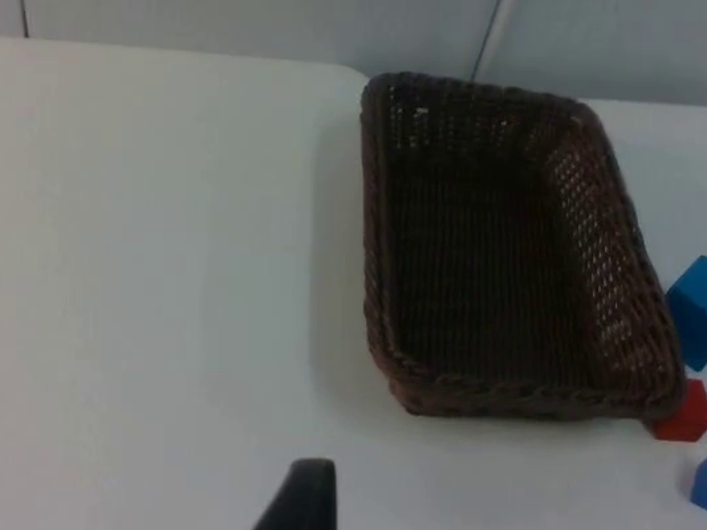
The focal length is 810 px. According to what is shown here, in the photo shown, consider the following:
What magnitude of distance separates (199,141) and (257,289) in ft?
0.519

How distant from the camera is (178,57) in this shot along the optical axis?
715 millimetres

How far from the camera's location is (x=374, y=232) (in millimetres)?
510

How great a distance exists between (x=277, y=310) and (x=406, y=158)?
188 millimetres

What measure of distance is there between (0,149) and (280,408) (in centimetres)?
29.3

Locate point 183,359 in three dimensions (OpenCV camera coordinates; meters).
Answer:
(-0.105, 0.059, 0.501)

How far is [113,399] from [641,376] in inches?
12.39

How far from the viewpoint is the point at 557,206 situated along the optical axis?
0.643 meters

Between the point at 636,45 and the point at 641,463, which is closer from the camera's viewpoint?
the point at 641,463

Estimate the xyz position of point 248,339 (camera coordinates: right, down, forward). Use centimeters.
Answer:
(-6.7, 4.8, 52.0)

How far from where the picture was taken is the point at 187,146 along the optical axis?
2.091 ft

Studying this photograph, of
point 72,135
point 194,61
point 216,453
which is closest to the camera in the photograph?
point 216,453

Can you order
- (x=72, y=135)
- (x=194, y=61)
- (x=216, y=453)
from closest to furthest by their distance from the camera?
(x=216, y=453) < (x=72, y=135) < (x=194, y=61)

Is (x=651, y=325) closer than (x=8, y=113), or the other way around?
(x=651, y=325)

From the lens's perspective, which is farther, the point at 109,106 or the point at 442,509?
the point at 109,106

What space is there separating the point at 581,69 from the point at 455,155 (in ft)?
0.731

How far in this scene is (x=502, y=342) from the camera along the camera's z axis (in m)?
0.543

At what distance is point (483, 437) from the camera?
0.500 m

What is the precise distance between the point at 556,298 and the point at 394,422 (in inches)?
6.46

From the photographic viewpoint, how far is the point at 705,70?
827 millimetres

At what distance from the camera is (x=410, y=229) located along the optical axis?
0.603m

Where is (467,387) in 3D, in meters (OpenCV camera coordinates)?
(0.062, 0.067, 0.440)

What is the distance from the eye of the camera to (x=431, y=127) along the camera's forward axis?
649mm
